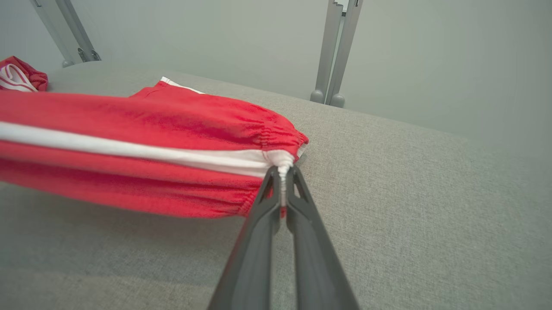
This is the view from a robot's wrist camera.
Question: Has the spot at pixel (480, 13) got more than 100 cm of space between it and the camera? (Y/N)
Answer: N.

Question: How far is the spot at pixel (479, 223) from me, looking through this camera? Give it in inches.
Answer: 8.5 in.

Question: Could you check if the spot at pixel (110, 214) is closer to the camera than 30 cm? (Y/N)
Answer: Y.

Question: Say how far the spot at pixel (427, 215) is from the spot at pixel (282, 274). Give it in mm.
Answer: 165 mm.

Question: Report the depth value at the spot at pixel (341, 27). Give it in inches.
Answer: 21.0 in.

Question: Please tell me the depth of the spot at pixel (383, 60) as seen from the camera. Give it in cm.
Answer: 54.5 cm.

